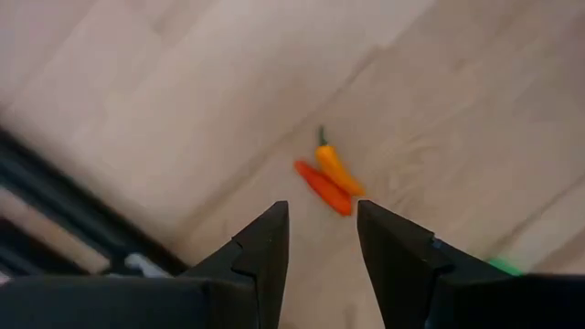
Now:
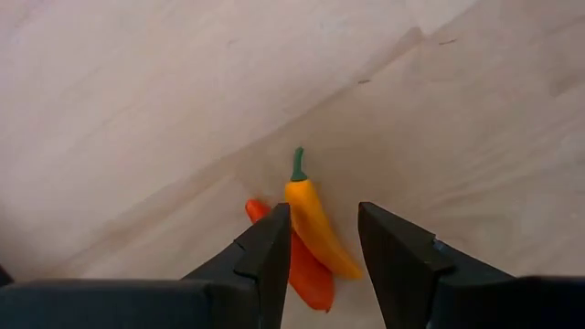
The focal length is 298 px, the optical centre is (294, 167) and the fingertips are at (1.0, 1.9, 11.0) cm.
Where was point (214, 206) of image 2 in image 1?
[275, 169]
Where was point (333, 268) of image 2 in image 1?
[349, 191]
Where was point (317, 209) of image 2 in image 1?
[336, 161]
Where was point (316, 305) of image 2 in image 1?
[342, 213]
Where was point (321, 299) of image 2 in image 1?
[343, 208]
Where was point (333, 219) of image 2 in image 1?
[346, 164]
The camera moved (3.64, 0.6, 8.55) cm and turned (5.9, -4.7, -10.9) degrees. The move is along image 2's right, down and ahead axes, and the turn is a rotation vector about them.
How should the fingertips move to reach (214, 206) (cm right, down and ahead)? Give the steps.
Same point in image 1: (275, 169)
Lens distortion: small
Without the rotation = (275, 169) rotated by (-5.9, 4.7, 10.9) degrees = (296, 198)
Disparity in x = 296 − 214 = 82 px
Pixels from centre = 296 − 294 = 2 px
Depth = (focal length × move right − pixels from centre × move ahead) ÷ disparity = (298 × 3.64 − 2 × 8.55) ÷ 82 = (1084.72 − 17.1) ÷ 82 = 1067.62 ÷ 82 = 13.0 cm
Right of the camera = (x − centre x) × depth ÷ focal length = (214 − 294) × 13.0 ÷ 298 = -3.5 cm
Down from the camera = (y − centre y) × depth ÷ focal length = (206 − 167) × 13.0 ÷ 298 = 1.7 cm
From the fingertips = (right, down, depth) − fingertips = (-3.5, 1.7, 13.0) − (1.0, 1.9, 11.0) = (-4.5, -0.2, 2.0) cm
Would closing now pinch that exact spot? no
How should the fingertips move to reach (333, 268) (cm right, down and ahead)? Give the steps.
Same point in image 1: (349, 191)
Lens distortion: small
Without the rotation = (349, 191) rotated by (-5.9, 4.7, 10.9) degrees = (367, 236)
Disparity in x = 367 − 333 = 34 px
Pixels from centre = 367 − 294 = 73 px
Depth = (focal length × move right − pixels from centre × move ahead) ÷ disparity = (298 × 3.64 − 73 × 8.55) ÷ 34 = (1084.72 − 624.15) ÷ 34 = 460.57 ÷ 34 = 13.5 cm
Right of the camera = (x − centre x) × depth ÷ focal length = (333 − 294) × 13.5 ÷ 298 = 1.8 cm
Down from the camera = (y − centre y) × depth ÷ focal length = (268 − 167) × 13.5 ÷ 298 = 4.6 cm
From the fingertips = (right, down, depth) − fingertips = (1.8, 4.6, 13.5) − (1.0, 1.9, 11.0) = (0.8, 2.7, 2.5) cm
Would closing now pinch that exact spot? no
